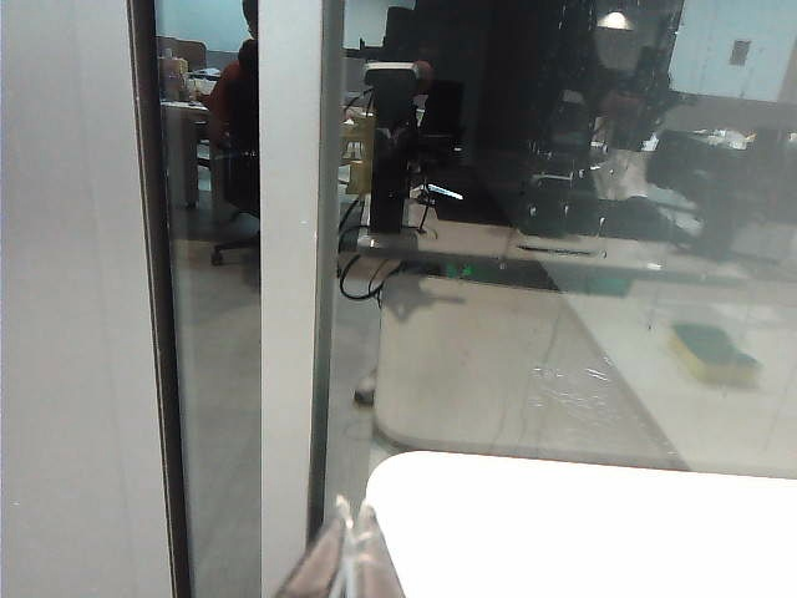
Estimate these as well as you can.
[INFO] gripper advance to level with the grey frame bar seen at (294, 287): 26.3 centimetres
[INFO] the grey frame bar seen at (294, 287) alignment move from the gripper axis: Left: 6.9 centimetres, down: 9.2 centimetres
